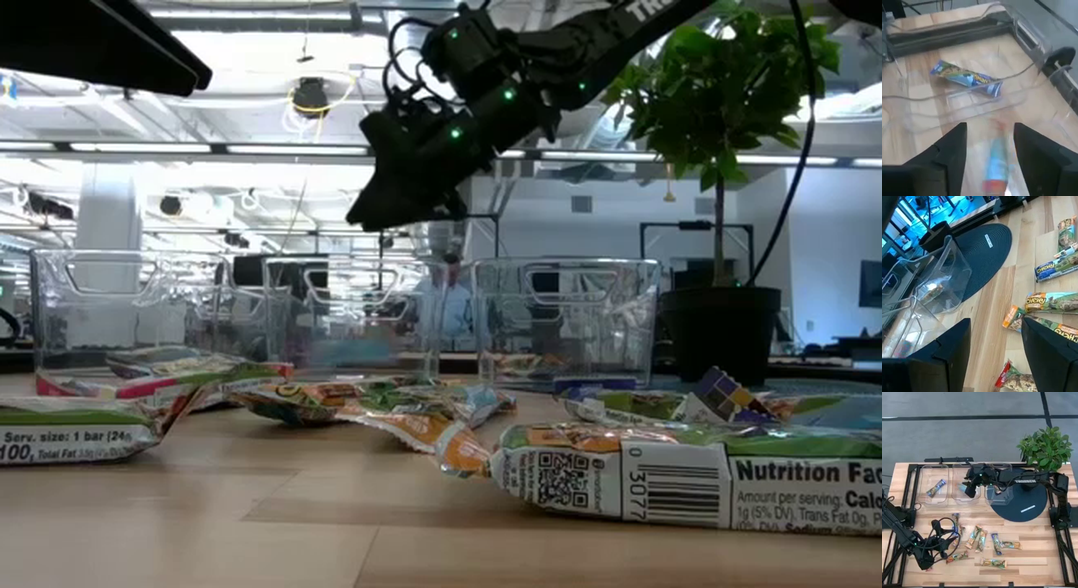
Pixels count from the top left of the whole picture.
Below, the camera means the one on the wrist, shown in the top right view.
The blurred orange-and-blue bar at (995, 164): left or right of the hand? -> right
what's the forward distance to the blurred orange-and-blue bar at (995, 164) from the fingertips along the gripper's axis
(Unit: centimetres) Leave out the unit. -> 11
